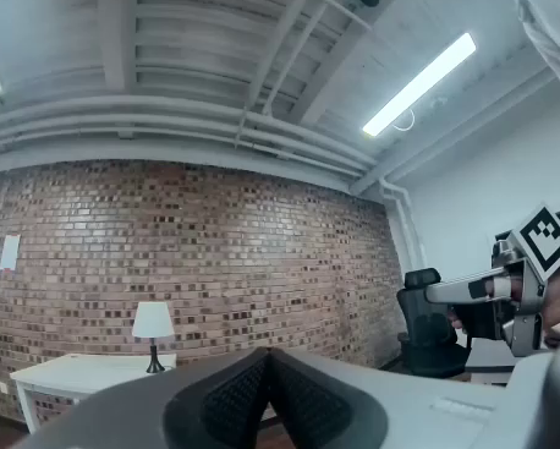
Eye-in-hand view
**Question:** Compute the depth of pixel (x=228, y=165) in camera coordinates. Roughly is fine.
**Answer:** About 1.82 m.

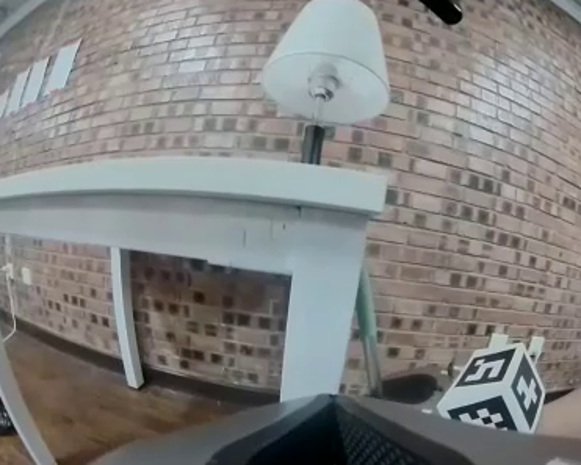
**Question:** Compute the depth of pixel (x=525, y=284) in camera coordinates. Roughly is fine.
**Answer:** About 0.66 m.

